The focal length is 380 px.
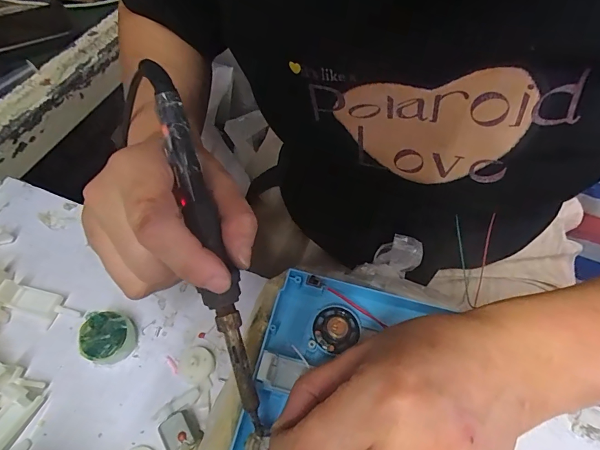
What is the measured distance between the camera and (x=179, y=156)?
194 mm

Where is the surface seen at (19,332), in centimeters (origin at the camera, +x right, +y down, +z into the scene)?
(-19.8, 7.6, 26.4)

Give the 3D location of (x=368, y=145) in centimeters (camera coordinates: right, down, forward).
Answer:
(4.4, -5.1, 24.2)

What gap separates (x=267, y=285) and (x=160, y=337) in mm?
88

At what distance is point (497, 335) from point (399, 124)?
0.125 meters

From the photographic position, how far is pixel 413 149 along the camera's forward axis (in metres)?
0.232

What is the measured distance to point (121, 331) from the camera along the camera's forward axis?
0.817 ft

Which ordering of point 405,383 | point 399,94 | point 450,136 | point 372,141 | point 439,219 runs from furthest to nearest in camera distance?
point 439,219 > point 372,141 > point 450,136 > point 399,94 > point 405,383

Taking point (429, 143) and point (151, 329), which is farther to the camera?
point (151, 329)

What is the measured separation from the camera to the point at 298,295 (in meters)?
0.247

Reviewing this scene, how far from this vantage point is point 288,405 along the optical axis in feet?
0.615

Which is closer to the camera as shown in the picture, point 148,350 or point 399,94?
point 399,94

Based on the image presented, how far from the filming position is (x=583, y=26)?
0.541ft

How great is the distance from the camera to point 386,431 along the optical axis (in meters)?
0.136

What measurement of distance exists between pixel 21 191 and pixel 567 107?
0.407m

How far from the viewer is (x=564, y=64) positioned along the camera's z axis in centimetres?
17.6

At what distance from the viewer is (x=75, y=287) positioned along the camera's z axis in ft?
0.934

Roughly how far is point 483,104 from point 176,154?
0.162m

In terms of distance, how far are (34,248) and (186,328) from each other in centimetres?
14.8

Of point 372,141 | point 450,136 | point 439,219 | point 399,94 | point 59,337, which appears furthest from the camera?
point 439,219

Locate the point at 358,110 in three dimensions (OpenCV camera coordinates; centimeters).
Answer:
(3.4, -6.6, 21.7)

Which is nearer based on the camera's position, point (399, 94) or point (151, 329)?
point (399, 94)

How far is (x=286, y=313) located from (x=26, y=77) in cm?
38.6
